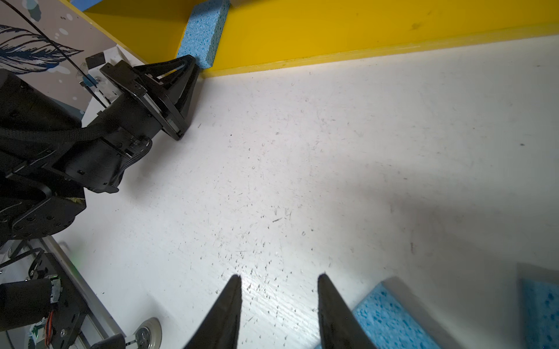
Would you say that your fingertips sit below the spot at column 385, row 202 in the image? Yes
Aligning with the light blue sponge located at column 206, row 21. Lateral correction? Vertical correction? Left: 0.111 m; up: 0.148 m
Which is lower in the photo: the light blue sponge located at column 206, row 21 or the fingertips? The fingertips
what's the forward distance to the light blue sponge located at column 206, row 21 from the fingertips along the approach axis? 0.322 m
